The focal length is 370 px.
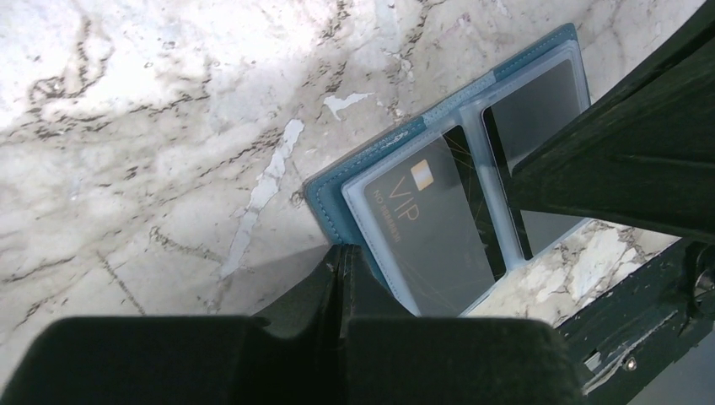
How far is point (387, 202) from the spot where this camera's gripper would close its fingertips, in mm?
27

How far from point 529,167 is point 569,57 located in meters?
0.085

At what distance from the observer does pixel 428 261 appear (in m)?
0.164

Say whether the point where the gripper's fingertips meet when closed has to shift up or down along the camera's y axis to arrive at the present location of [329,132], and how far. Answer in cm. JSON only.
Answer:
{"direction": "up", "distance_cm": 4.7}

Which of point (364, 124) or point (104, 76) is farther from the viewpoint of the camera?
point (364, 124)

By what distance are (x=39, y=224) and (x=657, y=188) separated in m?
0.187

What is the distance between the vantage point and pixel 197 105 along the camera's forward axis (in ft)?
0.385

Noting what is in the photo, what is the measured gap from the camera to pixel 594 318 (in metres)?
0.259

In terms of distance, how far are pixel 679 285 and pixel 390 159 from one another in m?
0.312

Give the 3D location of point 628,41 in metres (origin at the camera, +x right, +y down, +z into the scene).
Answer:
(0.152, -0.094, 0.206)

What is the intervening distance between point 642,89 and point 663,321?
0.966 feet

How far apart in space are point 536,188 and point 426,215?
46mm

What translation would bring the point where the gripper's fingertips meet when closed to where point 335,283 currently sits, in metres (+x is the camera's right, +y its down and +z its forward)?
(0.000, 0.002, -0.048)

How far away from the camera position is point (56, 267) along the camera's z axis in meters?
0.110

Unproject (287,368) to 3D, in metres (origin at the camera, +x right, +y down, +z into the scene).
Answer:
(-0.010, 0.021, 0.048)

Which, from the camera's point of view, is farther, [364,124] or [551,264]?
[551,264]

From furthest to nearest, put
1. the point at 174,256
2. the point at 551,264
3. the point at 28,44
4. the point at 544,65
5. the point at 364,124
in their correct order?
the point at 551,264 > the point at 544,65 > the point at 364,124 > the point at 174,256 > the point at 28,44

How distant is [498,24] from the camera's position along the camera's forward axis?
163 millimetres

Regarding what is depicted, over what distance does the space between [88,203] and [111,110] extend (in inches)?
1.14

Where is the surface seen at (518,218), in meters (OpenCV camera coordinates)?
(0.079, 0.005, 0.184)

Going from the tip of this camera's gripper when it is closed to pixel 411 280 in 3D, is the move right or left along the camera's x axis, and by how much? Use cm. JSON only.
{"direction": "right", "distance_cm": 2.9}

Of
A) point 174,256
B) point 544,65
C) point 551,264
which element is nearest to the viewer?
point 174,256

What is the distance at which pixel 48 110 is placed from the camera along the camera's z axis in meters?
0.101

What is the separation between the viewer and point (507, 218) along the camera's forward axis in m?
0.181

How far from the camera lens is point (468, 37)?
158 millimetres

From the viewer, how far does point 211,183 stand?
0.125m

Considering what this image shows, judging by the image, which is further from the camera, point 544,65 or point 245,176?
point 544,65
